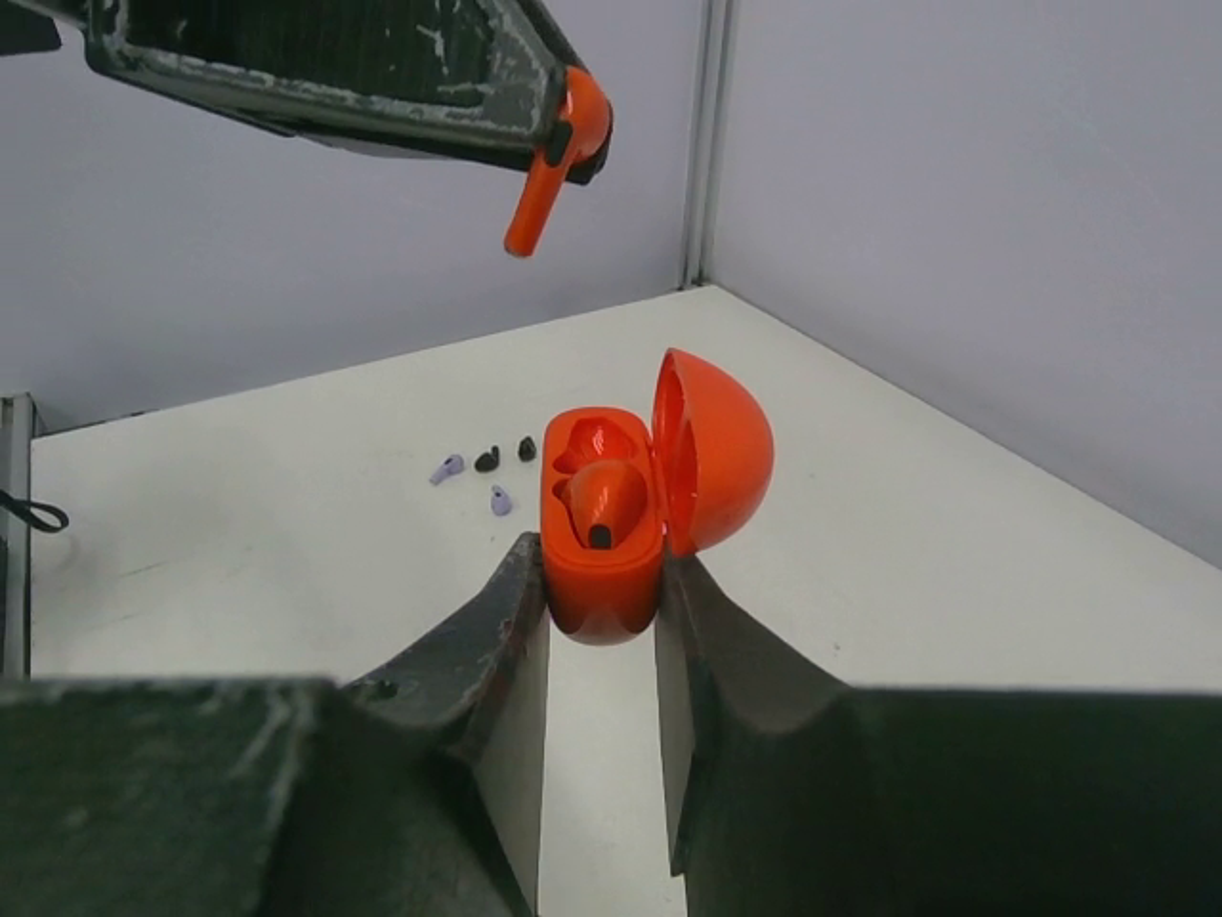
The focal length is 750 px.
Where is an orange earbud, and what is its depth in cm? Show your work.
Position in the image: (583, 125)
Edges: (529, 255), (595, 82)
Span in the image = sqrt((595 - 529)**2 + (255 - 82)**2) = 185 px
Physical span ~ 3.1 cm
Depth = focal length * physical span / span in the image = 750 * 3.1 / 185 = 12.6 cm
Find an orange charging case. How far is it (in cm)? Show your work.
Position in the image: (631, 495)
Edges: (546, 580), (734, 381)
Span in the image = sqrt((734 - 546)**2 + (580 - 381)**2) = 274 px
Physical span ~ 4.6 cm
Depth = focal length * physical span / span in the image = 750 * 4.6 / 274 = 12.6 cm
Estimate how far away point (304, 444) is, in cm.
60.1
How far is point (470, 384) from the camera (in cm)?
68.9
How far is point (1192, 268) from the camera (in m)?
0.505
